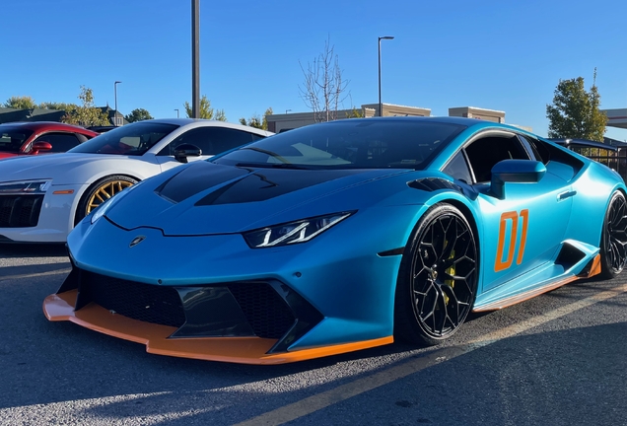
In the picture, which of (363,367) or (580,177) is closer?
(363,367)

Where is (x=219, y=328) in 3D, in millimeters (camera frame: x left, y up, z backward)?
(388, -478, -2771)

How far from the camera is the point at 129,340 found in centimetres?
296

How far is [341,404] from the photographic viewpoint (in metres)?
2.51

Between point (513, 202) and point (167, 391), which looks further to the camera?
point (513, 202)

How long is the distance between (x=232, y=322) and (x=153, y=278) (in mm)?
368

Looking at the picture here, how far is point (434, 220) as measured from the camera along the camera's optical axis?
125 inches

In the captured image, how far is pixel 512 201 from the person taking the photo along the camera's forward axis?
12.3ft

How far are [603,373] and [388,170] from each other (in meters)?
1.37

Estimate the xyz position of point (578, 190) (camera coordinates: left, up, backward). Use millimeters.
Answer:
(-1755, 147, -4457)

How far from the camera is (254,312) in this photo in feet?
9.02

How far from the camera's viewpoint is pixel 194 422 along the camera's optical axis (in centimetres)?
231

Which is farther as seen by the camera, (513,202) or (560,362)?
(513,202)

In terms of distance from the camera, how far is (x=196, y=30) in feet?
37.7

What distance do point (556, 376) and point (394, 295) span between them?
776mm

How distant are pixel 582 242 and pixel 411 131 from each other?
149cm

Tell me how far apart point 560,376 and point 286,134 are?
2418mm

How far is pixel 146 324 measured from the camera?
2.93 metres

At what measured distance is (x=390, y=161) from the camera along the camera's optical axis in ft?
11.9

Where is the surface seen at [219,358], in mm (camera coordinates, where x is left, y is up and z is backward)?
(370, -572, -2643)

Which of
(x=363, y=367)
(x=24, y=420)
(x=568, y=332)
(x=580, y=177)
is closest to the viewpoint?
(x=24, y=420)

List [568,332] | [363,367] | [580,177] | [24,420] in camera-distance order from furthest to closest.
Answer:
1. [580,177]
2. [568,332]
3. [363,367]
4. [24,420]

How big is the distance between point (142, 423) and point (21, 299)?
6.48 feet
